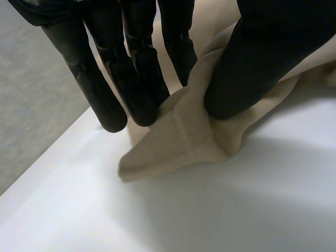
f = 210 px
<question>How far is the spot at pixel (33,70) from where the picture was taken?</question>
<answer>approximately 426 mm</answer>
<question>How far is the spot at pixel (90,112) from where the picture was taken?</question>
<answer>approximately 446 mm</answer>
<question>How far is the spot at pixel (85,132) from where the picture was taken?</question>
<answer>approximately 362 mm</answer>
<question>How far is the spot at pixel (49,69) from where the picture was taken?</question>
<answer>approximately 446 mm</answer>
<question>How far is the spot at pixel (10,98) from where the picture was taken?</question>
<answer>approximately 403 mm</answer>
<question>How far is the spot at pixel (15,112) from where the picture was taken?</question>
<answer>approximately 407 mm</answer>
